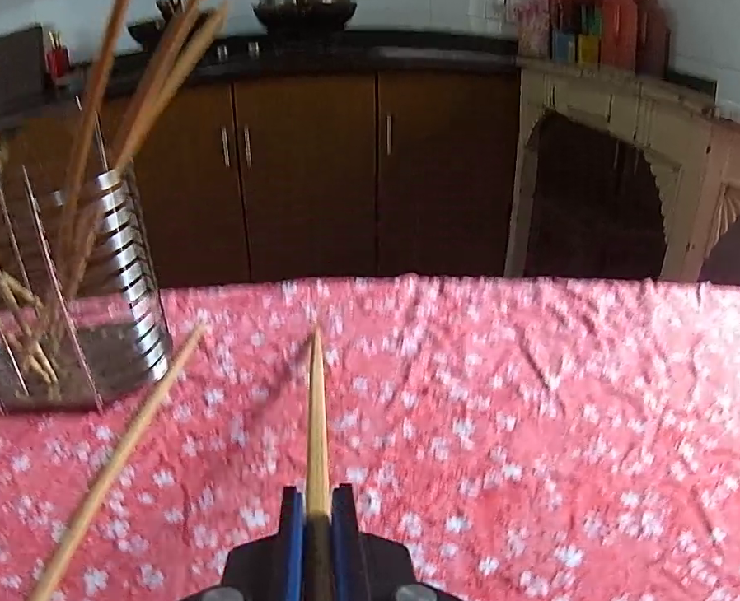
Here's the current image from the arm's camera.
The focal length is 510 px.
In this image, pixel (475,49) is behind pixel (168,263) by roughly one foot.
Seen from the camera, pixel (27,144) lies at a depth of four feet.
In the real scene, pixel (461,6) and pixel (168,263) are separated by five feet, point to point.
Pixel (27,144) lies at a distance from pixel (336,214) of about three feet.
